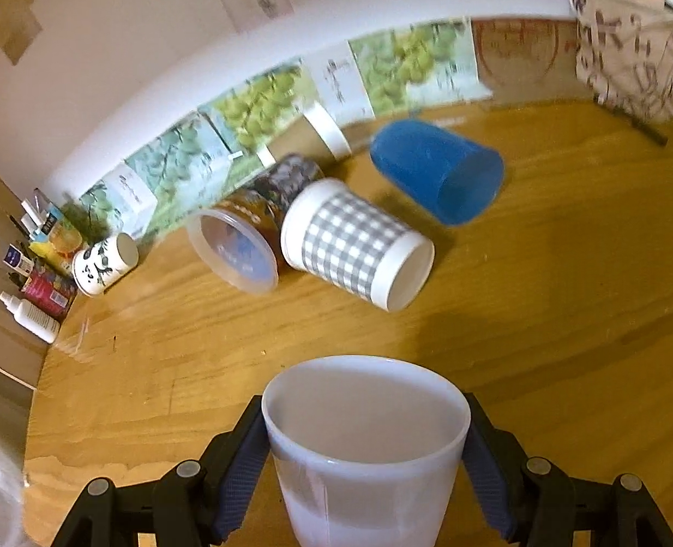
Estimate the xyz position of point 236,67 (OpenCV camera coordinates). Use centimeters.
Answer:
(-13.1, -26.5, 36.0)

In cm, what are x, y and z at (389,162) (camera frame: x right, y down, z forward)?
(4.1, -9.1, 26.0)

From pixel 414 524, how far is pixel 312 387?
0.195ft

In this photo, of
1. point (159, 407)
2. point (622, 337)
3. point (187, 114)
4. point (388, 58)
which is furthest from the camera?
point (187, 114)

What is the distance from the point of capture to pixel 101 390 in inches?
11.84

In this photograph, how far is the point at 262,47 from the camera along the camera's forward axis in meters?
0.343

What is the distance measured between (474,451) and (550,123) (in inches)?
14.51

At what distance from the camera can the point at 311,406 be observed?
0.111 metres

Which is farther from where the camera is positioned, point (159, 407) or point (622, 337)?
point (159, 407)

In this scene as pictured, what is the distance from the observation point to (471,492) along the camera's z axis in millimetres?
143

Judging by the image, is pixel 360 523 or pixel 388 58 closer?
pixel 360 523

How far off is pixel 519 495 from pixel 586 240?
221mm

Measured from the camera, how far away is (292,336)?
246 millimetres

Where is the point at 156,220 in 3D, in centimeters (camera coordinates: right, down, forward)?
(-27.8, -8.8, 46.3)

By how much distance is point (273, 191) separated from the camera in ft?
0.842

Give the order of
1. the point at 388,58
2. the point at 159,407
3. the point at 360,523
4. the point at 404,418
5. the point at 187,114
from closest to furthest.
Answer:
the point at 360,523 < the point at 404,418 < the point at 159,407 < the point at 388,58 < the point at 187,114

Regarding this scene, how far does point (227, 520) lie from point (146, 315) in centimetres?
32.8

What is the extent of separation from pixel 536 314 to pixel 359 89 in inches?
14.10

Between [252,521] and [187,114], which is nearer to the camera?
[252,521]

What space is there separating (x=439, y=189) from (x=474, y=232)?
0.166 feet

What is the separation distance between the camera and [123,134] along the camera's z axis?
1.310ft

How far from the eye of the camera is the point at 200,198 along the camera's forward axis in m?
0.435

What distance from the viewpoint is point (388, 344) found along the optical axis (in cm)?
21.5
